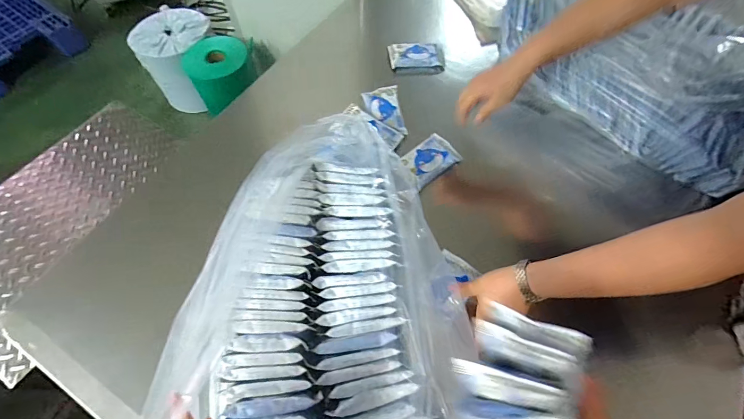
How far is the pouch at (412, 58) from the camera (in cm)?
92.1
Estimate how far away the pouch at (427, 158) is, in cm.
75.6
